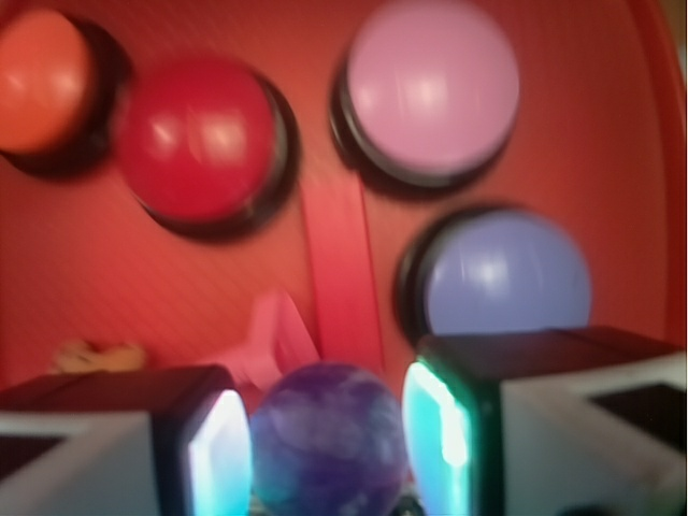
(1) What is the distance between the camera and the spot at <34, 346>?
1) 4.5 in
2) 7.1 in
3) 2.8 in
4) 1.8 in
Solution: 2
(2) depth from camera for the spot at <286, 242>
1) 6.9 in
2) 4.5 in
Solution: 1
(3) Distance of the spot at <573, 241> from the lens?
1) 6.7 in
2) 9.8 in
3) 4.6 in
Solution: 1
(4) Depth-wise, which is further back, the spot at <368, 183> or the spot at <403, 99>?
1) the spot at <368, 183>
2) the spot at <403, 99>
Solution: 1
